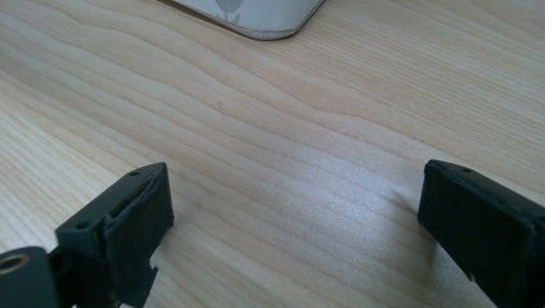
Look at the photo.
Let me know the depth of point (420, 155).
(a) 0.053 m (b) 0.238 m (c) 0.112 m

(c) 0.112 m

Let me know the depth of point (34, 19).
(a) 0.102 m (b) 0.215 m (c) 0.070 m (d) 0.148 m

(d) 0.148 m

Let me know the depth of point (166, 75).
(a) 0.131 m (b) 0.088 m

(a) 0.131 m

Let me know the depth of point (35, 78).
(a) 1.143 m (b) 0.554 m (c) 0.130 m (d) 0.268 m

(c) 0.130 m

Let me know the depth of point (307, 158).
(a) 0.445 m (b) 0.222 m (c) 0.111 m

(c) 0.111 m

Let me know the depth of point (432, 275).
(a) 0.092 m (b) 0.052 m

(a) 0.092 m

